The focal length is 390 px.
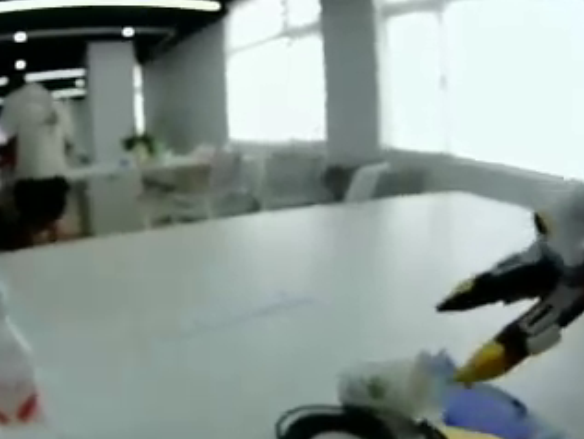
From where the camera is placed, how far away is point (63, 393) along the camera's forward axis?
1.125 feet

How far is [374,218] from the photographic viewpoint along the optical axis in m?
1.29

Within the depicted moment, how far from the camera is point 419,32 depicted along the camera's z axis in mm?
2568

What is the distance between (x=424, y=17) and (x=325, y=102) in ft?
4.00

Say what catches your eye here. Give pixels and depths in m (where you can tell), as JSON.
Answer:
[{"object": "clear water bottle", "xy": [6, 384]}, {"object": "blue pouch", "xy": [498, 423], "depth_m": 0.327}, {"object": "paper cup", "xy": [387, 384], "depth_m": 0.328}, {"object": "white table", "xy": [199, 320], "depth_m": 0.549}]

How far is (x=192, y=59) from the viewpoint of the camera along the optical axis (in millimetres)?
5148

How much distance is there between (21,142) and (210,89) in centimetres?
314.8

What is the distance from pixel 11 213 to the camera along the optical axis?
2.06 meters

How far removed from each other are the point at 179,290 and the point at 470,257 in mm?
708

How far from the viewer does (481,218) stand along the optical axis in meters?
1.43

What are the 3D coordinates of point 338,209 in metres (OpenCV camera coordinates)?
(0.168, -0.038, 1.419)

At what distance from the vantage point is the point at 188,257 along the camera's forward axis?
83.8 centimetres

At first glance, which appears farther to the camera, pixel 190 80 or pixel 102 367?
pixel 190 80

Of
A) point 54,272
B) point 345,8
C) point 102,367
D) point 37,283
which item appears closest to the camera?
point 102,367

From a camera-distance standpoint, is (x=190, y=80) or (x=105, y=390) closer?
(x=105, y=390)

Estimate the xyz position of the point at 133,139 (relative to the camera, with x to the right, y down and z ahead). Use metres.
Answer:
(-1.370, -0.744, 3.237)

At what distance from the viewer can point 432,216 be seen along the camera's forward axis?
4.591 ft

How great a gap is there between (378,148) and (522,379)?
2.71 meters
